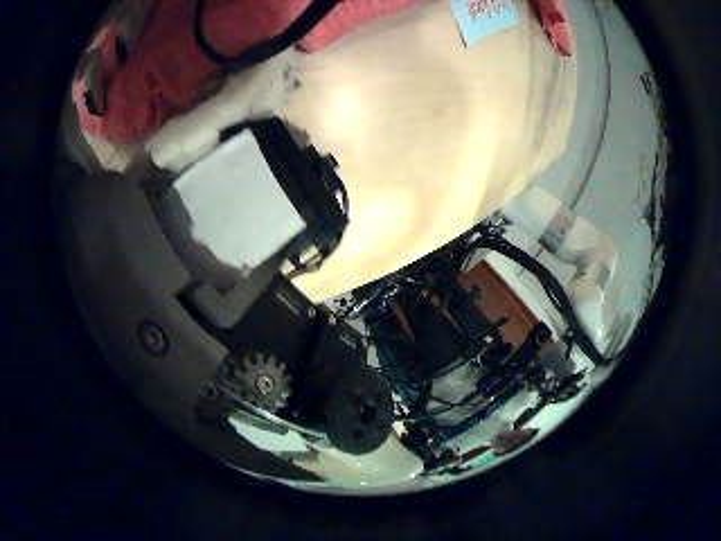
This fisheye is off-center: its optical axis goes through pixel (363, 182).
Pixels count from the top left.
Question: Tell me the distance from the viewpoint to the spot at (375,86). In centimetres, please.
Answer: About 7.2 cm.

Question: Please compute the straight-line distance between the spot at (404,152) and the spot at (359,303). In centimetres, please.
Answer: About 34.2 cm.

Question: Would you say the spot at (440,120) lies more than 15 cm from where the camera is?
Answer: No.

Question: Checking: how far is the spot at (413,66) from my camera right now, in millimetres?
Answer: About 72 mm.

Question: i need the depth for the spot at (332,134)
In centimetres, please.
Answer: About 7.6 cm.

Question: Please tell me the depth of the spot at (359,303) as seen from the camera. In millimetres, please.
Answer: About 307 mm.

